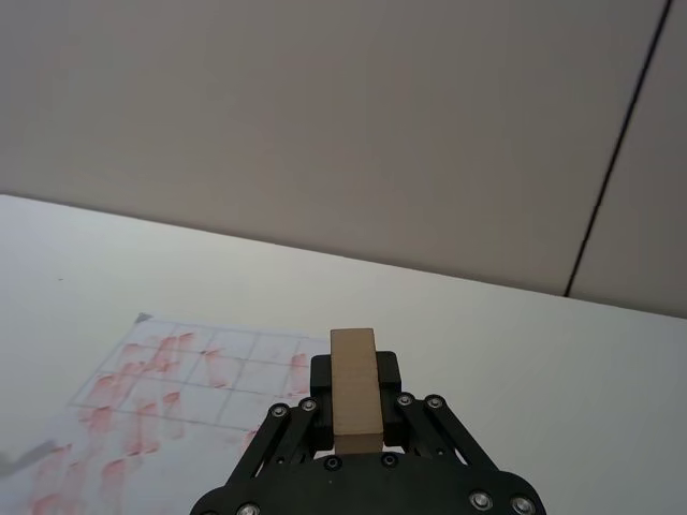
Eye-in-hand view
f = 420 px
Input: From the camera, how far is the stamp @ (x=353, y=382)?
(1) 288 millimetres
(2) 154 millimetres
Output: (2) 154 millimetres
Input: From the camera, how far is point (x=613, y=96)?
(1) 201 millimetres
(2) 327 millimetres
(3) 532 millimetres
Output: (2) 327 millimetres
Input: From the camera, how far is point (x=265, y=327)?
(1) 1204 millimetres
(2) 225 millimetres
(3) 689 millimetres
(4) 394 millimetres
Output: (4) 394 millimetres
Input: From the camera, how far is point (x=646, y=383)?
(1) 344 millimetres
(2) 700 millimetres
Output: (1) 344 millimetres
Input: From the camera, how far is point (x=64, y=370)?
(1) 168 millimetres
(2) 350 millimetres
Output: (2) 350 millimetres
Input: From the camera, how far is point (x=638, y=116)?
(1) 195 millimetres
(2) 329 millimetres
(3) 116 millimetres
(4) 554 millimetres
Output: (2) 329 millimetres
